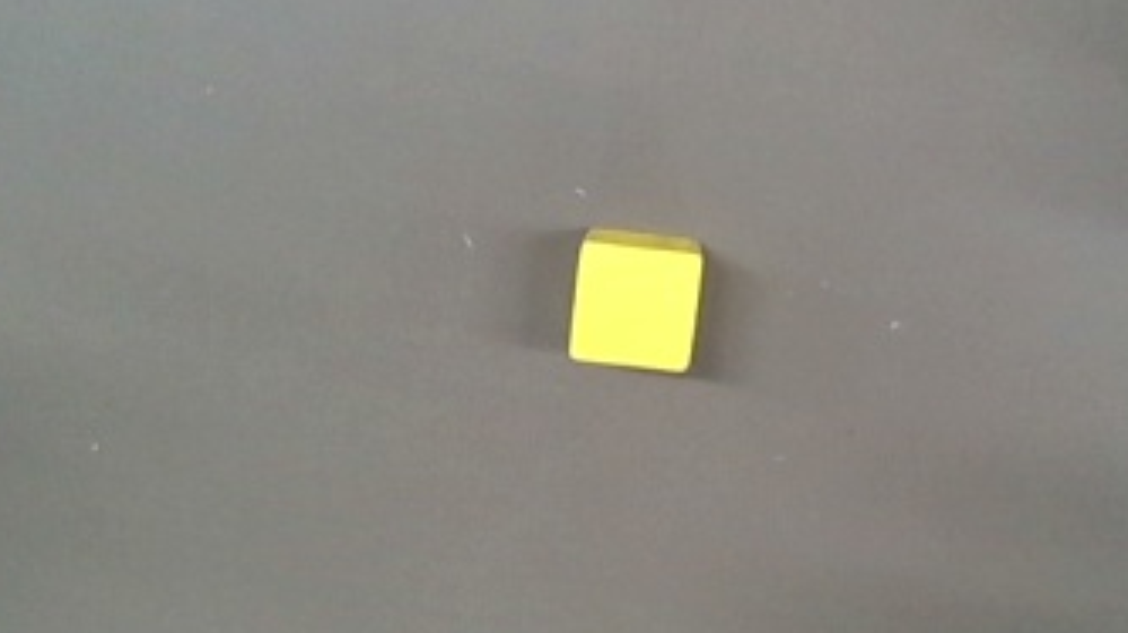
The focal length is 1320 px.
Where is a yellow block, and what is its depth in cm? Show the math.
Location: (638, 279)
Edges: (629, 367), (644, 236)
Span in pixels = √((644 - 629)² + (367 - 236)²) = 132 px
True span ≈ 5.4 cm
Depth = focal length × true span / span in pixels = 1320 × 5.4 / 132 = 54.0 cm
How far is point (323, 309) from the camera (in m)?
0.582
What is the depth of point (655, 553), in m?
0.598
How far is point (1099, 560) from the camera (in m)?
0.602
